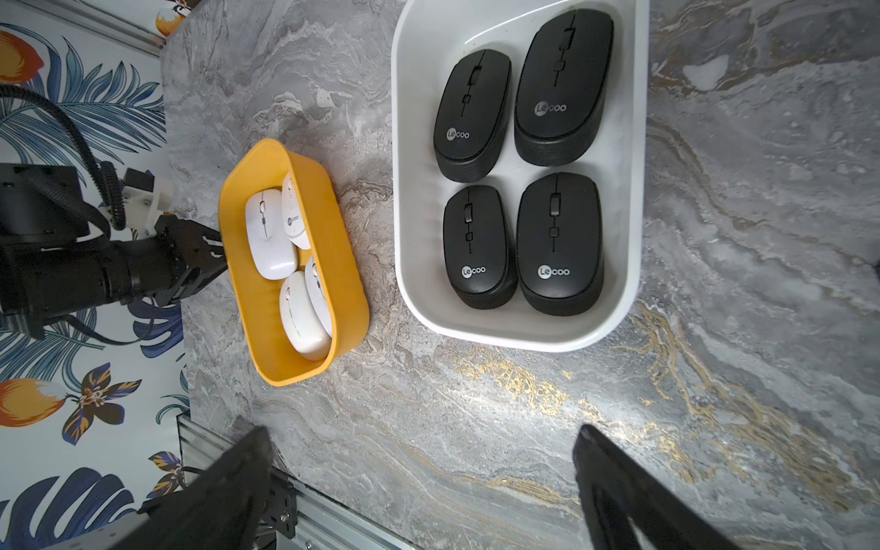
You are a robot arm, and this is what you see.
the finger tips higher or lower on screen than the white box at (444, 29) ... lower
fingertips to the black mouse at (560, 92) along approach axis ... 173 mm
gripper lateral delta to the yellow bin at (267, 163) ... left by 198 mm
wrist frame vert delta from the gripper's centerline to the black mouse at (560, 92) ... up by 94 mm
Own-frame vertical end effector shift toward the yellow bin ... up
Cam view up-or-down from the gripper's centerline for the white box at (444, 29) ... up
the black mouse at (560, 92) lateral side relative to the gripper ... right
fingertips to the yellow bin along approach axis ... 328 mm
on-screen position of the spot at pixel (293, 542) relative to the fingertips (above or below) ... below
